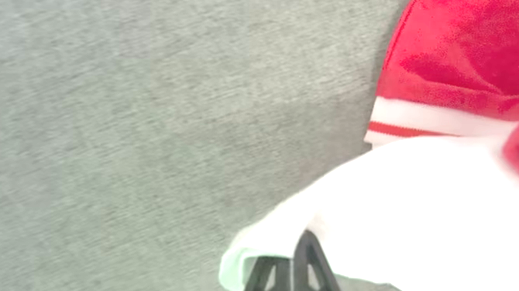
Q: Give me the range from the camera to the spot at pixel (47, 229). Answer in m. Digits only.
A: 0.144
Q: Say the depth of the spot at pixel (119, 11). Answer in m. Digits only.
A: 0.135
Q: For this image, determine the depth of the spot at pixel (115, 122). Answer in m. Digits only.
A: 0.139
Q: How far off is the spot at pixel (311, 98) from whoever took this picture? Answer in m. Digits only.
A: 0.139
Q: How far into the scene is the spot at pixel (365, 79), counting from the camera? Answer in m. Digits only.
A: 0.139
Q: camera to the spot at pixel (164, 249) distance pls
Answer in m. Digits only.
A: 0.147
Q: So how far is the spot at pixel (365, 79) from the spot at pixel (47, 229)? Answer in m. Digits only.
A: 0.130
